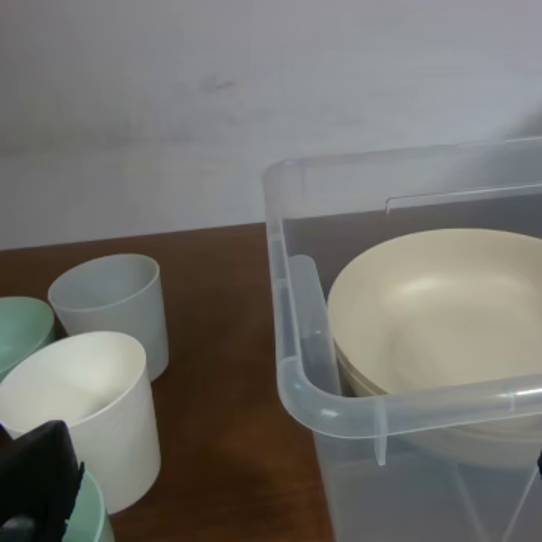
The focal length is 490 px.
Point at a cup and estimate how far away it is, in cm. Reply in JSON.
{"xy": [77, 384], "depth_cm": 29.2}
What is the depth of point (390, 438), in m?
0.17
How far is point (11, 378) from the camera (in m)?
0.26
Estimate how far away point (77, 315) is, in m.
0.32
